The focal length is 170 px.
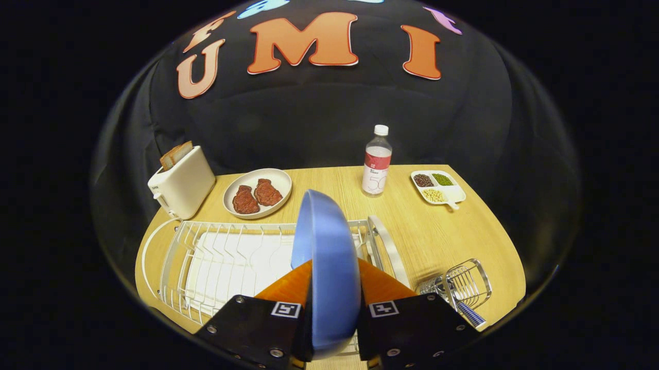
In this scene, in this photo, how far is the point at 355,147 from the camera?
564mm

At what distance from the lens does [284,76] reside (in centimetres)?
37.7

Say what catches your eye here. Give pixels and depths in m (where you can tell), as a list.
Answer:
- toaster [181,187]
- divided dish [438,187]: 0.412 m
- blue plate [326,256]: 0.095 m
- wooden table [412,230]: 0.324 m
- water bottle [377,162]
- dish rack [206,256]: 0.252 m

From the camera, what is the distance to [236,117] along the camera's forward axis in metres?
0.46

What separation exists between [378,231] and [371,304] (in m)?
0.14

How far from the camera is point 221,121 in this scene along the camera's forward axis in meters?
0.46

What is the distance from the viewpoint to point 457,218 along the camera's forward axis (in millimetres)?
338

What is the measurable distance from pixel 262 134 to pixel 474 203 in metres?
0.74

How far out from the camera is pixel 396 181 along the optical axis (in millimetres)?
480

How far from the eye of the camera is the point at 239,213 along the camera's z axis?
34.8cm

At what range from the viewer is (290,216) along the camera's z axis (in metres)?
0.37

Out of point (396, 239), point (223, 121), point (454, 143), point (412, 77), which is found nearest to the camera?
point (396, 239)

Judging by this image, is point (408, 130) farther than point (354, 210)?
Yes

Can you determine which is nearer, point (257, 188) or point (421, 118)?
point (257, 188)

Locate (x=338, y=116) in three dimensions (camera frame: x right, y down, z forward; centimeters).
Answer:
(1.4, -27.5, 48.5)

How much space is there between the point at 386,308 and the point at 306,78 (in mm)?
570

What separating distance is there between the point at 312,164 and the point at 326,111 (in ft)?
0.76

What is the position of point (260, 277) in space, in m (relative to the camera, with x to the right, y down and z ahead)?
(-0.127, 0.170, 0.237)
